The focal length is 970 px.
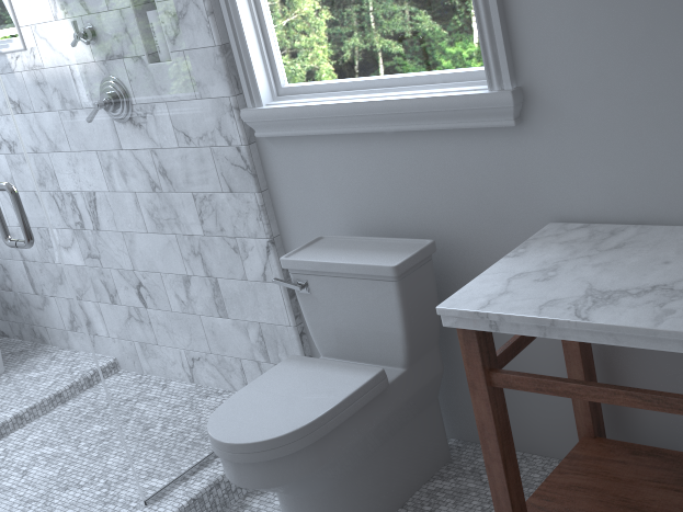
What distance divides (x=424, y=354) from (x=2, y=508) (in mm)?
2596

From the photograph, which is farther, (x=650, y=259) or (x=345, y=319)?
(x=345, y=319)

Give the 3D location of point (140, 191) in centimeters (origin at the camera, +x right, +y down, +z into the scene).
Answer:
(-113, -37, 563)

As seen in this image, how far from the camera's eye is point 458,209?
2741mm

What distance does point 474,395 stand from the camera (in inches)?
88.2

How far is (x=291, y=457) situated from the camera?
8.11ft

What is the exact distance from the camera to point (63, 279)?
5.73 metres

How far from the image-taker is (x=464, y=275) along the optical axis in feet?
9.26

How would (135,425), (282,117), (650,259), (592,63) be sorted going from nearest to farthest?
(650,259) < (592,63) < (282,117) < (135,425)

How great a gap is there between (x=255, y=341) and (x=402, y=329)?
314cm

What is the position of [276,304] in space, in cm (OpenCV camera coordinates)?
(-38, 28, 580)

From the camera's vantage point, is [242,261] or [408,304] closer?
[408,304]

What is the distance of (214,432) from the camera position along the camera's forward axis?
8.33 feet

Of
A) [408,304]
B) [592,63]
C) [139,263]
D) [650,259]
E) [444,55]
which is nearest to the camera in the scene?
[650,259]

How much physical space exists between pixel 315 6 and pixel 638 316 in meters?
13.4

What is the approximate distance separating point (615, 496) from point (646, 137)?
34.6 inches

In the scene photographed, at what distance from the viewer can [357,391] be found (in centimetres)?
258

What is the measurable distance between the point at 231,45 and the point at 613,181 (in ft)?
4.26

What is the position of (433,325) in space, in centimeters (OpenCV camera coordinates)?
(27, 20, 279)

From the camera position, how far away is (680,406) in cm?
190

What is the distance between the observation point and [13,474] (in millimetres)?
4751

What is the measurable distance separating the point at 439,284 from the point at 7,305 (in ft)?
12.5

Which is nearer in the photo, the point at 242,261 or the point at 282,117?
the point at 282,117
